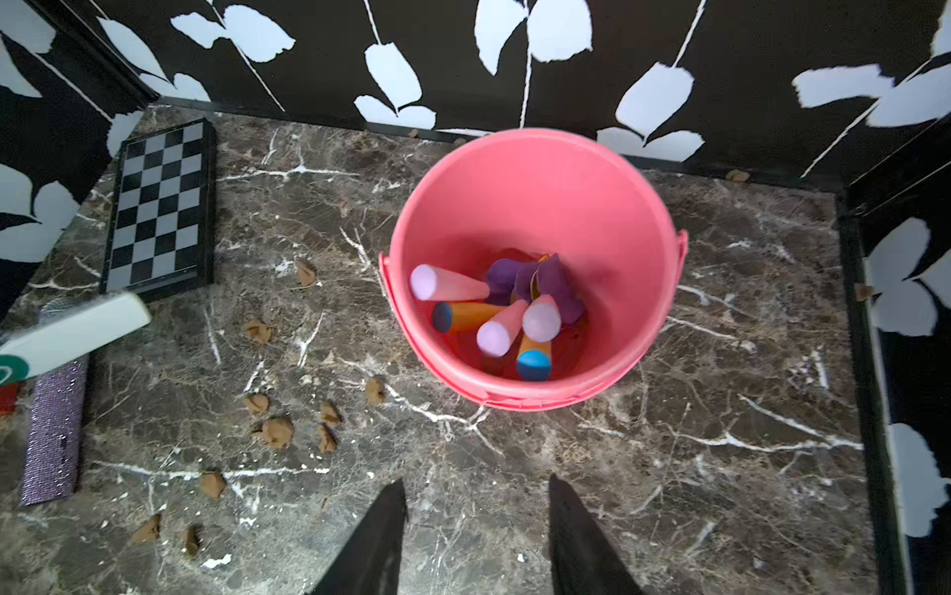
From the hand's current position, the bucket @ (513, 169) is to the right.
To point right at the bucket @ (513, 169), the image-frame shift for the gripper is up.
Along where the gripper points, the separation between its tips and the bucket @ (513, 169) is 10.0 inches.
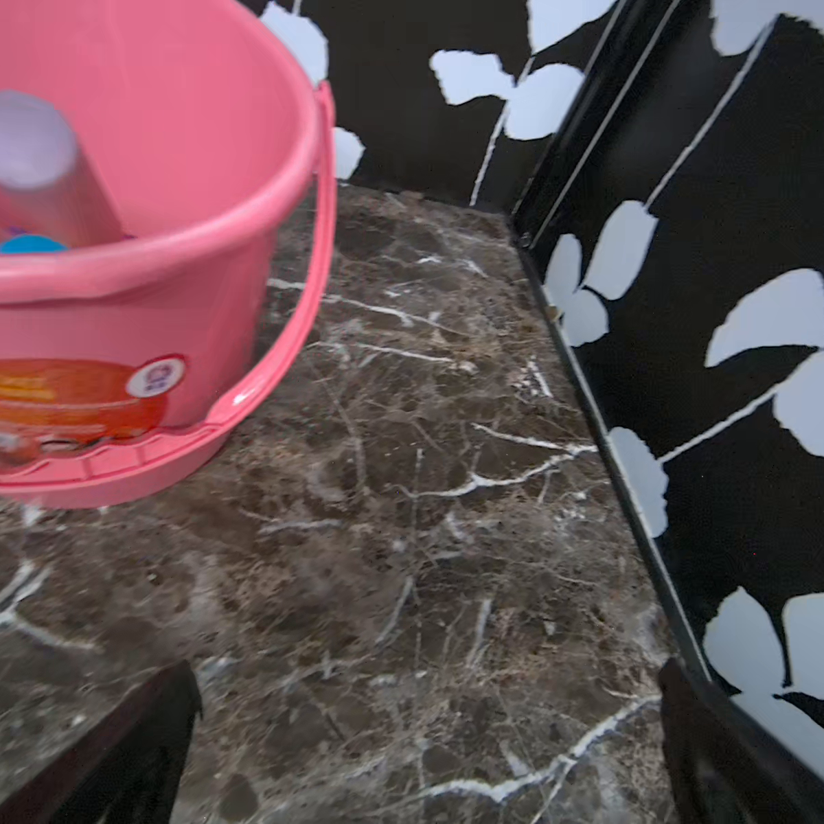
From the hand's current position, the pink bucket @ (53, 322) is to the left.
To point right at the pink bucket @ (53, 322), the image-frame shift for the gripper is up.
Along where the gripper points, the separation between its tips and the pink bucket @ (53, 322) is 2.5 inches.
